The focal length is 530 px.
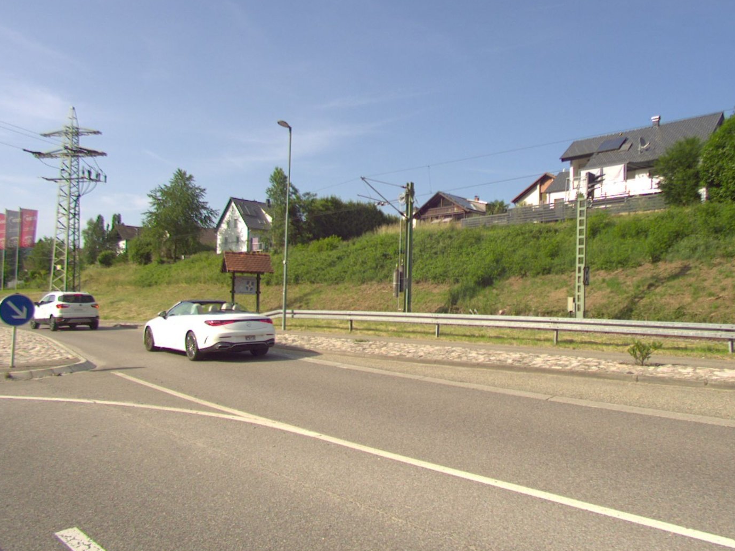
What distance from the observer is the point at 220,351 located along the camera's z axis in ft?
37.2

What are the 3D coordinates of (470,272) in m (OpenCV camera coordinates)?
(6.56, -0.15, 33.36)

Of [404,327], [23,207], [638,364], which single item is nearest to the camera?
[638,364]

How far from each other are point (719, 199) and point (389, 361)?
2482cm

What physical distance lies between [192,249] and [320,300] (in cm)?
4499

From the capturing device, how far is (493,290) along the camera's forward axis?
3077cm

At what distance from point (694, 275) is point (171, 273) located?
63.7 m

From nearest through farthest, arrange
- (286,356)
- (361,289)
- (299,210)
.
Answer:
(286,356) → (361,289) → (299,210)

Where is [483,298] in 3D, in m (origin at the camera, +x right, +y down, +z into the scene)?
(6.65, 1.29, 29.86)

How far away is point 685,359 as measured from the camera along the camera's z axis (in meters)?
10.5

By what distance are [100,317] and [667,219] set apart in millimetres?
28201

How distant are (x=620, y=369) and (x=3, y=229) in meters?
55.6

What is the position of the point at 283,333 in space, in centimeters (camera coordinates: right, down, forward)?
(-179, 122, 1158)

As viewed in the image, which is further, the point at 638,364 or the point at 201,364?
the point at 201,364

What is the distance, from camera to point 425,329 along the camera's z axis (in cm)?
1804

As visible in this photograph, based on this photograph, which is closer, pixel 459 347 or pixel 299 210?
pixel 459 347

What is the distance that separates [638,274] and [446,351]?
17.5 m

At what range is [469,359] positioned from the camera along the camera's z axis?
1077 cm

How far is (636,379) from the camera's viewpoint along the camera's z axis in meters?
8.62

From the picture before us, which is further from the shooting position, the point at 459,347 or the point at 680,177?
the point at 680,177

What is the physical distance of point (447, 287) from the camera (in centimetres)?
3435

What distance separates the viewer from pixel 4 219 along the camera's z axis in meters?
50.5

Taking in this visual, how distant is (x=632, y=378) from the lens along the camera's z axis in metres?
8.66
